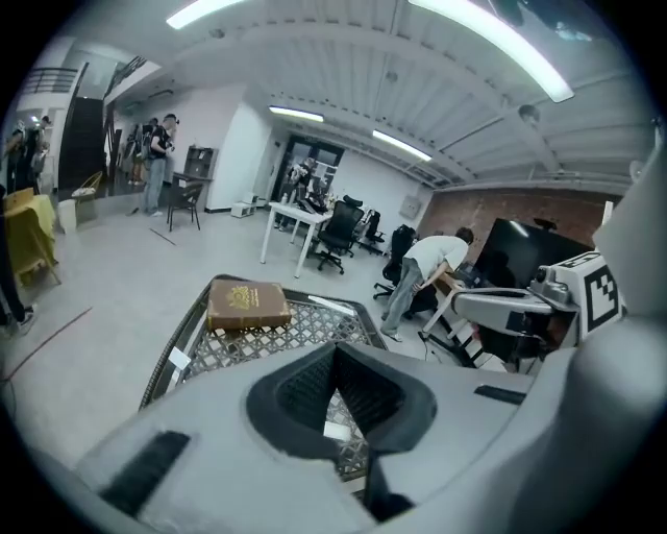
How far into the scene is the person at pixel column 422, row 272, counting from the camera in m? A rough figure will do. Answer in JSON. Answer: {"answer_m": 1.4}
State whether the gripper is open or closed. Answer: The gripper looks open, with a gap between its jaws.
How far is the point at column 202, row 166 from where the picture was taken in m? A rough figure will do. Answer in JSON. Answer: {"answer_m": 2.3}
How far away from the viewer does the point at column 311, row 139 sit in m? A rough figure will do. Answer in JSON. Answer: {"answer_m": 4.2}
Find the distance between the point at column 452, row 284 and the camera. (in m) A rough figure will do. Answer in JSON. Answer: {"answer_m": 1.6}
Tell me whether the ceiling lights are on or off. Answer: Switched on
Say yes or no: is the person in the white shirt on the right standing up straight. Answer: No, that person is bending over.
